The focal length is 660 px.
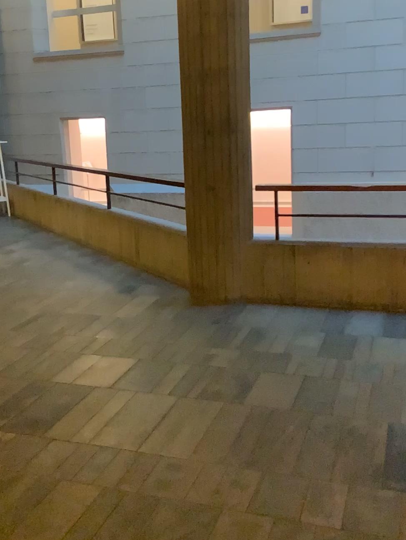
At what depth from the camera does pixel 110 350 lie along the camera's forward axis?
14.1ft

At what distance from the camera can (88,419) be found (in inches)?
133

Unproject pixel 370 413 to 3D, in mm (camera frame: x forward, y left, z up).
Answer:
(3368, -813, -695)

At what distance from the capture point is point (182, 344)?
4384 mm

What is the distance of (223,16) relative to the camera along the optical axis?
4.74 metres

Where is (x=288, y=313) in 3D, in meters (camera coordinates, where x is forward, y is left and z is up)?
(4.97, -0.63, -0.32)

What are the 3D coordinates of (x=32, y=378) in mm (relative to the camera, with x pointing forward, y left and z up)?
(3868, 989, -631)

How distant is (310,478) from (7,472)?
1282 millimetres

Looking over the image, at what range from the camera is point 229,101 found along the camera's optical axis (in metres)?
4.89

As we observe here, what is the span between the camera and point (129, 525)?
8.33ft

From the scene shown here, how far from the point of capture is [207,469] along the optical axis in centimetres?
290

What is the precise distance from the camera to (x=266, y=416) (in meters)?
3.36

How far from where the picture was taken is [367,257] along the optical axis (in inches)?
200
